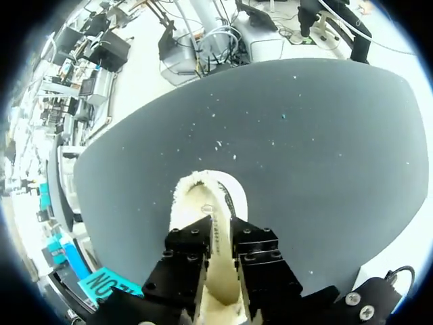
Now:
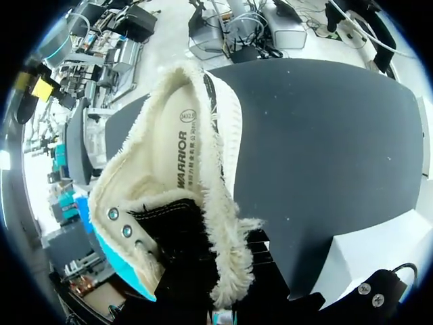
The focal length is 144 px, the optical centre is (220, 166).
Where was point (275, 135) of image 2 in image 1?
[292, 174]
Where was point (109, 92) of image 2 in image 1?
[86, 127]
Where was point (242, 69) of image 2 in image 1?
[227, 78]
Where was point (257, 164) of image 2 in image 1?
[269, 220]
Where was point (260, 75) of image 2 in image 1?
[256, 84]
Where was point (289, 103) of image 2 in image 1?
[305, 120]
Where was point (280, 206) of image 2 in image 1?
[303, 261]
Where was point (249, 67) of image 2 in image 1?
[237, 74]
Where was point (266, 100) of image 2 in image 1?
[272, 121]
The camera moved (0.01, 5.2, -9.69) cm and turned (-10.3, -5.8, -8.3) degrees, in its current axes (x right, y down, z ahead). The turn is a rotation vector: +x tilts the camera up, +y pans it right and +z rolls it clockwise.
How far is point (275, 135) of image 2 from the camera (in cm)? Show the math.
In image 1: (292, 174)
Lens distortion: too large to triangulate
Depth: about 24.4 cm
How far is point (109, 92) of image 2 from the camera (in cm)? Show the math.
In image 1: (86, 127)
Lens distortion: too large to triangulate
Depth: about 146.5 cm
